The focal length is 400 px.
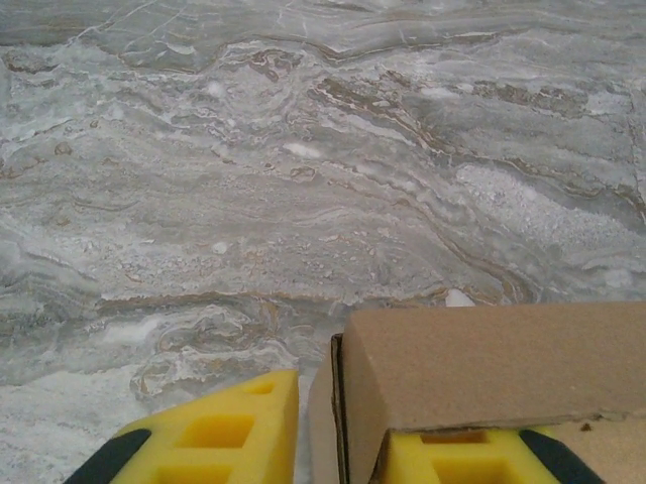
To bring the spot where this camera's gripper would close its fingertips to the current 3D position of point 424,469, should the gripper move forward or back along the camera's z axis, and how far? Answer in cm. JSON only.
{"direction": "back", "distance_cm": 3.9}

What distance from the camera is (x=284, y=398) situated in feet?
0.245

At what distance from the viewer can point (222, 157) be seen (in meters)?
0.336

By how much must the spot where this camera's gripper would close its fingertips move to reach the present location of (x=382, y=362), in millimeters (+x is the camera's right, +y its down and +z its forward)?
(10, -9, -8)

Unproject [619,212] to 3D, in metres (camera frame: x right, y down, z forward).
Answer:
(0.251, -0.026, 0.337)

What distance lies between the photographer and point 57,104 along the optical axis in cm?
35.3

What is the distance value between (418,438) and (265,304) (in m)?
0.223

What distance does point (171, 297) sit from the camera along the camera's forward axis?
274 millimetres

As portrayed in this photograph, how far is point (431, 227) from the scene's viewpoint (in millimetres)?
316

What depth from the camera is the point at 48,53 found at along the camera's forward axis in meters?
0.384

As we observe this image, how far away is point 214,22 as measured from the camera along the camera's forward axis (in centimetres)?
42.4

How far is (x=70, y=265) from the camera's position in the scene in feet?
0.920

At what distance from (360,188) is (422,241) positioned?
68mm

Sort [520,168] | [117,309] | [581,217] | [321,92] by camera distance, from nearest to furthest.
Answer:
[117,309] < [581,217] < [520,168] < [321,92]

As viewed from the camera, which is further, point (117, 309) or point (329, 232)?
point (329, 232)

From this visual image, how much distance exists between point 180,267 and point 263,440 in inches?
9.61

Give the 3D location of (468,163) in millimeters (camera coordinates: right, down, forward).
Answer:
(125, -70, 351)

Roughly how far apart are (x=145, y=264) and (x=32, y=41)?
11.42 inches

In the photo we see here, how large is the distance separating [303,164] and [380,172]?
66 millimetres

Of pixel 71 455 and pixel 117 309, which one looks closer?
pixel 71 455

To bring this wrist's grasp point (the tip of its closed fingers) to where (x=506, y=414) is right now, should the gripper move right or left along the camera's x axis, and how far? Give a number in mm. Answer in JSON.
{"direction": "right", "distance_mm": 30}

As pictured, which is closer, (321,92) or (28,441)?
(28,441)

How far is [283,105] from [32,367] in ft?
0.924

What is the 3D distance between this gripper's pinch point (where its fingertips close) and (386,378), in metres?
0.018

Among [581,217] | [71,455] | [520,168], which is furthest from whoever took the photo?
[520,168]

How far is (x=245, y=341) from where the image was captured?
0.264 meters

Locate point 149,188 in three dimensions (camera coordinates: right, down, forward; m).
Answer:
(-0.143, -0.044, 0.317)
